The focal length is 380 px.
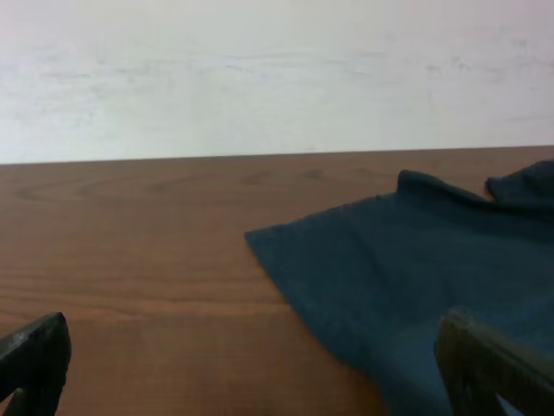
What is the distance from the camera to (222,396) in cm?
25.7

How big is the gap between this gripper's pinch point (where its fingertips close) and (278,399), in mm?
188

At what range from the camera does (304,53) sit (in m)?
0.538

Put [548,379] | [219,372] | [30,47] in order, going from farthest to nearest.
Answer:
1. [30,47]
2. [219,372]
3. [548,379]

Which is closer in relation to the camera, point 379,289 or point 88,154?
point 379,289

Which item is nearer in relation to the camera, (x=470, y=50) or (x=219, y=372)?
(x=219, y=372)

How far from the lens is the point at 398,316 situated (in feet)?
0.983

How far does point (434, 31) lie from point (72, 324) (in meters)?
0.575

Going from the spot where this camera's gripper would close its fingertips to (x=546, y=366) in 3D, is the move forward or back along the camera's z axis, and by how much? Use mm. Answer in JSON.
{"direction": "back", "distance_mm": 26}

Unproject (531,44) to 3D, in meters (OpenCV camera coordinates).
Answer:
(0.364, -0.234, 0.560)

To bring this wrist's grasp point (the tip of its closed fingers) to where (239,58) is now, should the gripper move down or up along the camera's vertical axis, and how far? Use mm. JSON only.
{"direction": "up", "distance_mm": 249}

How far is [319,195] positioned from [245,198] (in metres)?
0.097

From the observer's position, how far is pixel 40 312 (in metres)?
0.317

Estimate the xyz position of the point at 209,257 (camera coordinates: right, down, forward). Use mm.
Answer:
(-71, 51, 387)

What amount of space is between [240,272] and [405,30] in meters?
0.414

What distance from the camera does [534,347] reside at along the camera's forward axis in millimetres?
235

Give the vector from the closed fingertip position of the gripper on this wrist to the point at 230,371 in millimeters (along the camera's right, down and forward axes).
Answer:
(-27, 86, 179)

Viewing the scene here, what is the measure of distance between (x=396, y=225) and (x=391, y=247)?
0.144ft

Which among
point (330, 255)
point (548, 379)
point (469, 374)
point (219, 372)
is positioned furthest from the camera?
point (330, 255)

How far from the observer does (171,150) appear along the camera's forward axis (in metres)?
0.597

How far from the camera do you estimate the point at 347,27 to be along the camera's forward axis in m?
0.526

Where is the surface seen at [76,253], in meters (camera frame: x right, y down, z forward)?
(-0.216, 0.049, 0.389)

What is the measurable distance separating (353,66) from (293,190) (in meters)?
0.207

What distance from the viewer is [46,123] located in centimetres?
55.9

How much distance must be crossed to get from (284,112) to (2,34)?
41.7 cm

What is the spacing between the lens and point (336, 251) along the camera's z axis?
1.259 ft

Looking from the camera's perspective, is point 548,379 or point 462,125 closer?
point 548,379
